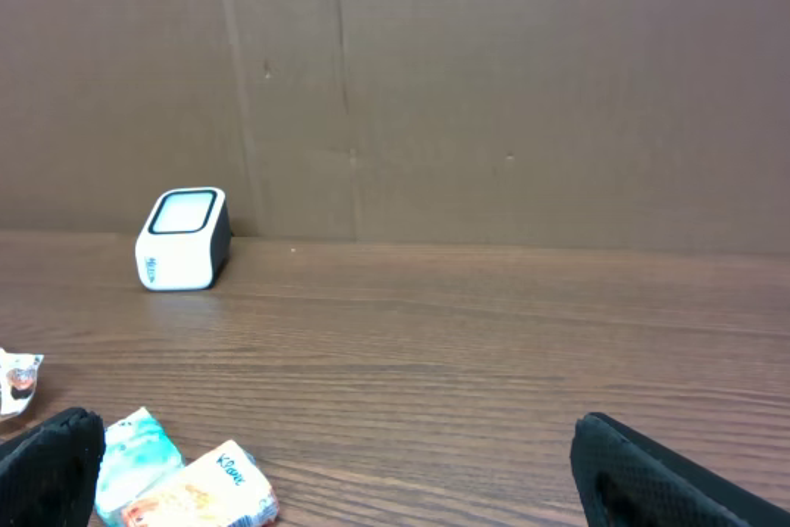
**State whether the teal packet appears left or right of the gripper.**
left

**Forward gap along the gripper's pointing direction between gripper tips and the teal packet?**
approximately 142 mm

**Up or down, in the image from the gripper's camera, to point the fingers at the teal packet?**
down

